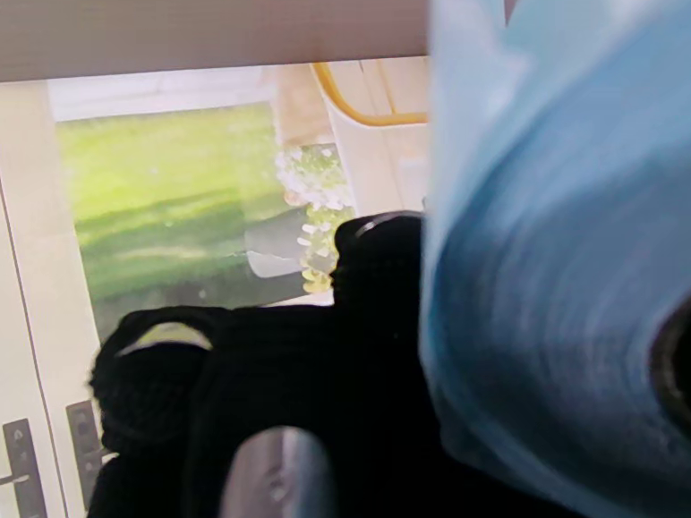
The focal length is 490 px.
Q1. Estimate the distance from the camera to the spot at (11, 154). Give it in millimeters. No need to be exact. Number only.
A1. 374

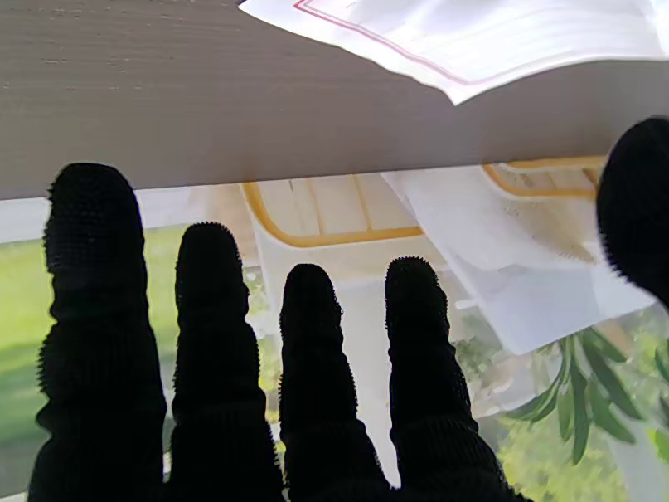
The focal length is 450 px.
Q2. Estimate the distance from the camera to the spot at (508, 122). Give it in millimeters. No need to be exact. Number only.
A2. 398

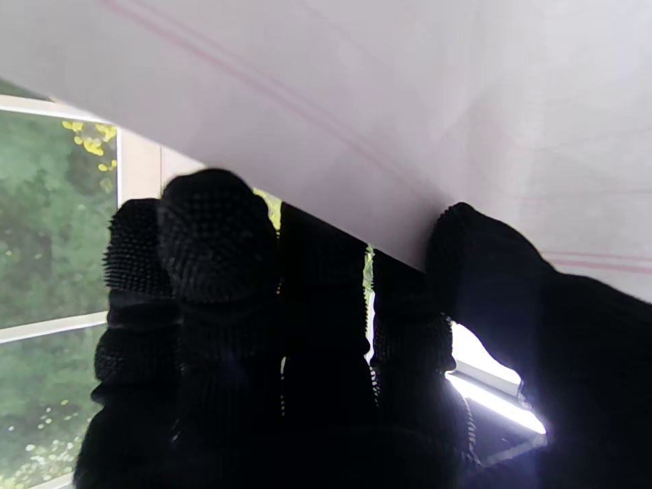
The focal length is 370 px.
Q3. Estimate the distance from the camera to the spot at (563, 322). Give it in millimeters. No need to be exact. Number only.
A3. 65

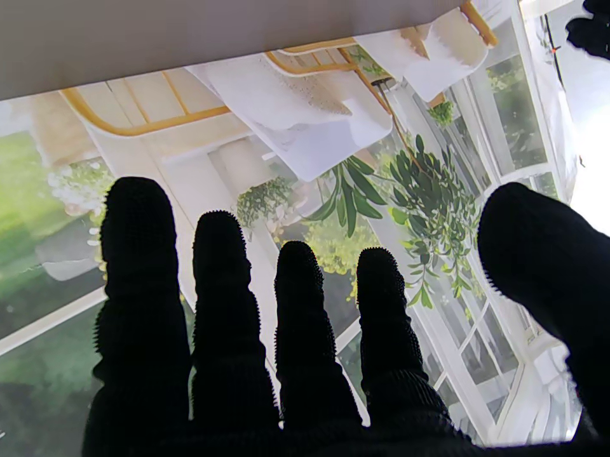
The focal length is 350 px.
Q4. Estimate the distance from the camera to the spot at (567, 239). Give it in millimeters. No need to be exact. Number only.
A4. 65

